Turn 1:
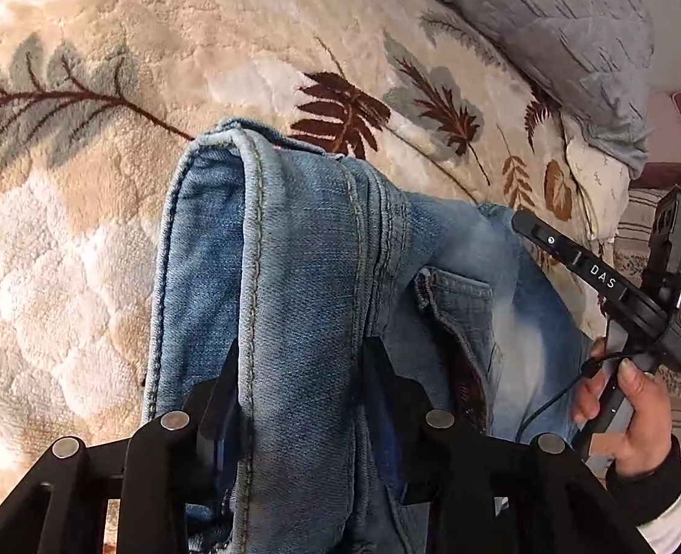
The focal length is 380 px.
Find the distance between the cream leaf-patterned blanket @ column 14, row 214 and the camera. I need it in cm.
9.5

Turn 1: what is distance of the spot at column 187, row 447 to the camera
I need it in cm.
7.2

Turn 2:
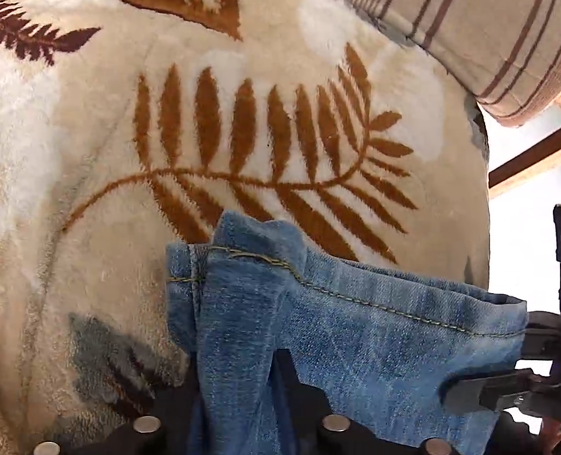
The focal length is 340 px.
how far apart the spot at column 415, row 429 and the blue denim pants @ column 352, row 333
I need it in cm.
7.1

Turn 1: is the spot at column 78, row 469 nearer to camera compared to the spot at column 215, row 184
Yes.

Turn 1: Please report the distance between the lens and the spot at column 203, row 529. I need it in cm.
10.2

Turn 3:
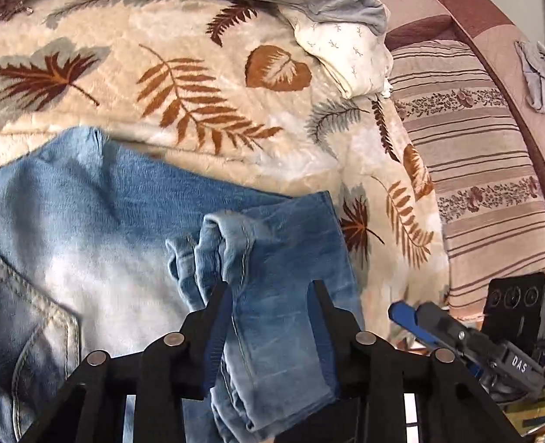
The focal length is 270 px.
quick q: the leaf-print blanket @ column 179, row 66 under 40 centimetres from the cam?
Yes.

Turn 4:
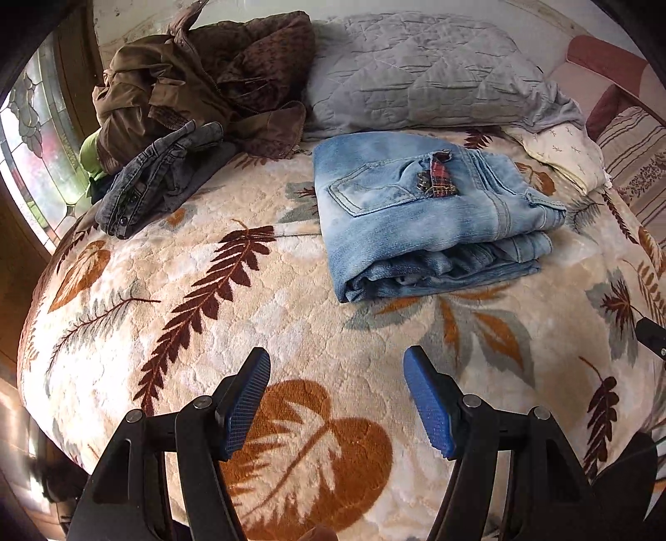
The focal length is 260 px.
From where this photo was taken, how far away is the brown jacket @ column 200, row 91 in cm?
30.8

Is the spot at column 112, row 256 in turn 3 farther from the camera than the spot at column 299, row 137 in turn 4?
No.

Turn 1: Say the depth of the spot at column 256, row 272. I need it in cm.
9.7

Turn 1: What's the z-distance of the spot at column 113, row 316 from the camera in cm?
11.5

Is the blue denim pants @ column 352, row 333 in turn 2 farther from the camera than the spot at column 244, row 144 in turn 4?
No.

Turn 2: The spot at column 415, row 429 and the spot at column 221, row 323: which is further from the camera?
spot at column 415, row 429

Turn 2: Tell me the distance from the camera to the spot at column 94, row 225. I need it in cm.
14.5

